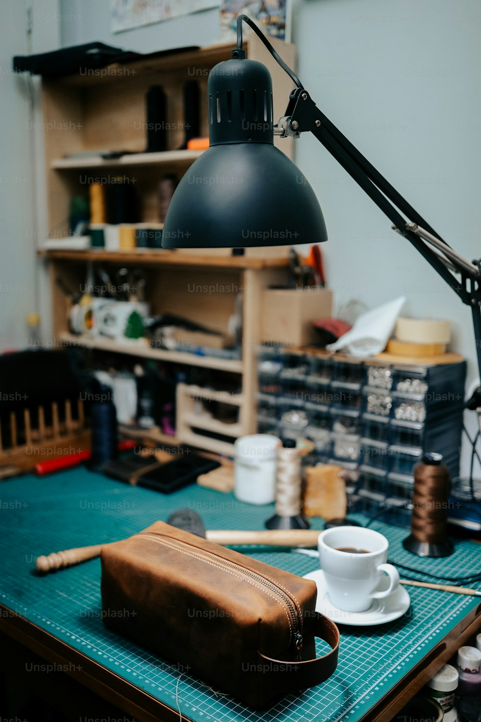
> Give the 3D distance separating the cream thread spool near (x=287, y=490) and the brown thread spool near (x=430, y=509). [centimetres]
about 24.5 cm
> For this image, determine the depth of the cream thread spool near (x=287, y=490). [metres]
about 1.632 m
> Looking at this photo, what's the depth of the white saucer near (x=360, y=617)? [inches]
about 52.5 in
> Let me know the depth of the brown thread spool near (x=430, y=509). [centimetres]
about 151.9 cm
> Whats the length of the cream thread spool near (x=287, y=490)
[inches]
about 5.9 in
